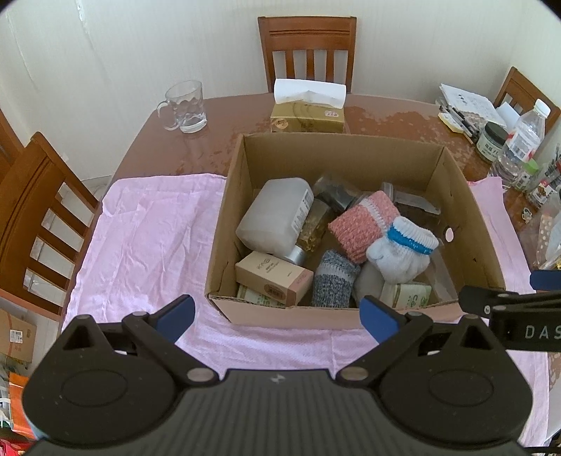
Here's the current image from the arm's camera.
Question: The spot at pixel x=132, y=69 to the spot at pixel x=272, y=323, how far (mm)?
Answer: 1258 millimeters

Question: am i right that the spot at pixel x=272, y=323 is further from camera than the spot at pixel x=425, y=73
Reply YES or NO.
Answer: NO

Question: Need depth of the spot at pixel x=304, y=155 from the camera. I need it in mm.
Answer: 342 millimeters

